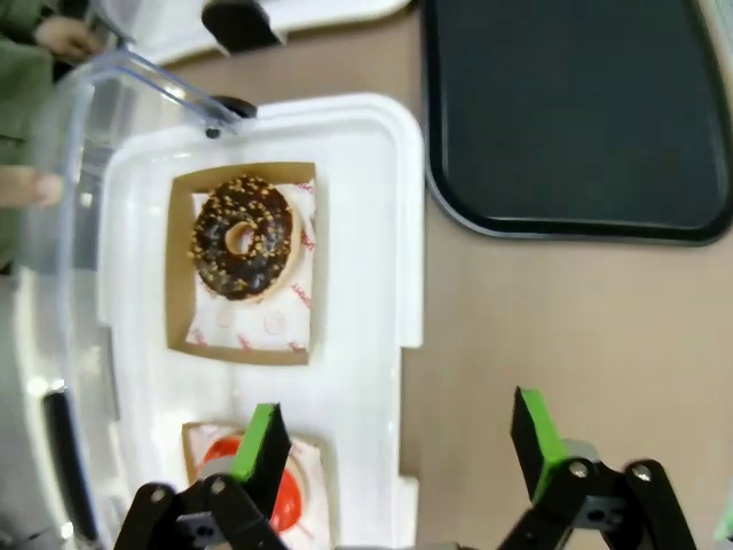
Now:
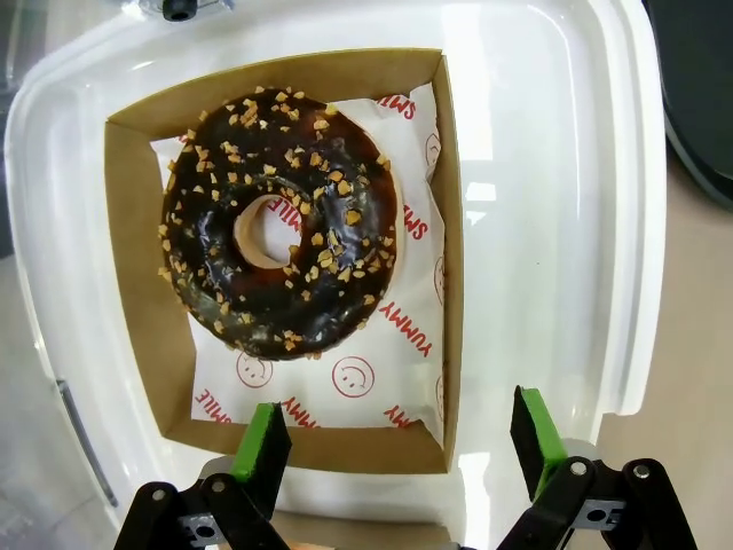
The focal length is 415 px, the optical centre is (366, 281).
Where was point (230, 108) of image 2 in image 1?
[231, 182]
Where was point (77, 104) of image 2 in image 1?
[151, 168]
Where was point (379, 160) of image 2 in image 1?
[287, 209]
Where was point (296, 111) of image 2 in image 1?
[256, 186]
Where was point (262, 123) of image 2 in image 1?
[242, 190]
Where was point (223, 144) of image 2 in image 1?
[226, 197]
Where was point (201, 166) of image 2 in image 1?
[215, 205]
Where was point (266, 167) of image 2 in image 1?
[241, 208]
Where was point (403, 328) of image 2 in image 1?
[301, 296]
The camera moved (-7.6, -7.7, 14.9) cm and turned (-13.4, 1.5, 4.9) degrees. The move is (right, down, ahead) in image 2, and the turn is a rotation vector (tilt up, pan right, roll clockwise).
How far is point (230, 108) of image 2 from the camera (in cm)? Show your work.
In image 1: (231, 182)
Lens distortion: too large to triangulate
Estimated depth ~ 12.6 cm
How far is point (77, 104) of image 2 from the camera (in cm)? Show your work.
In image 1: (151, 168)
Lens distortion: too large to triangulate
Estimated depth ~ 16.6 cm
